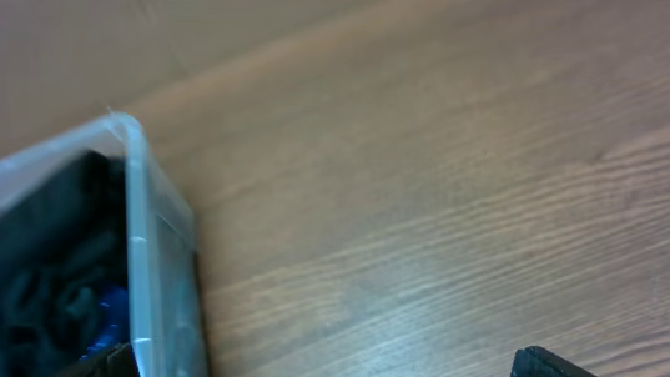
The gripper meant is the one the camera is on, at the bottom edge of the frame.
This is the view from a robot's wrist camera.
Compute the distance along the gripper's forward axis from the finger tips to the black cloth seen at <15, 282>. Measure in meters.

0.173 meters

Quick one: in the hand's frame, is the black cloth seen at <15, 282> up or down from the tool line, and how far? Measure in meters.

0.093 meters down

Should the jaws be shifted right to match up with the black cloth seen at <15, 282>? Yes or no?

no

